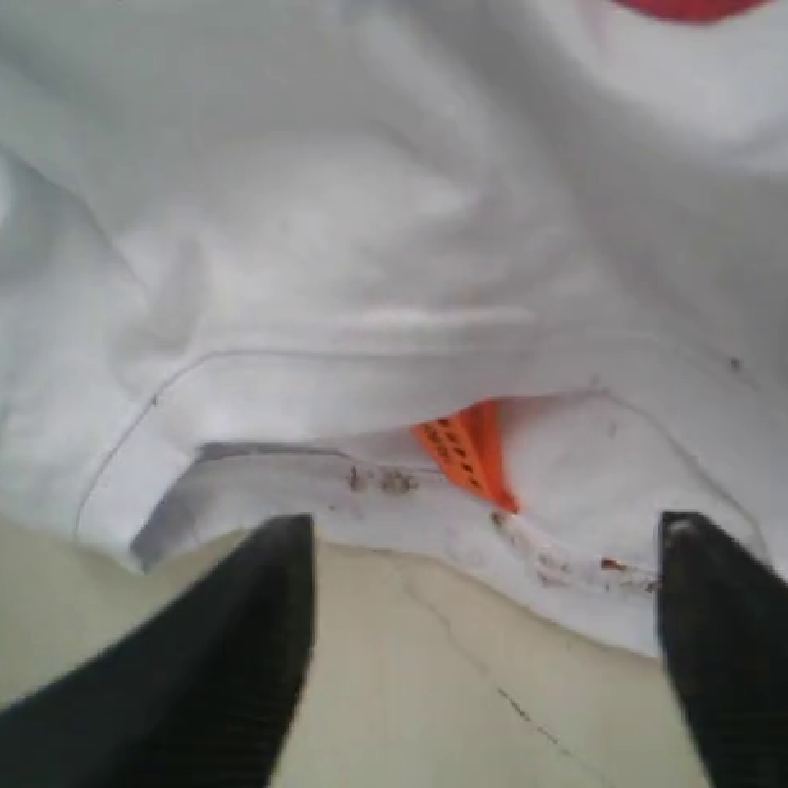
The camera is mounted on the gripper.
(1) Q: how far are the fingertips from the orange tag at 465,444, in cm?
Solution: Close to 4.6 centimetres.
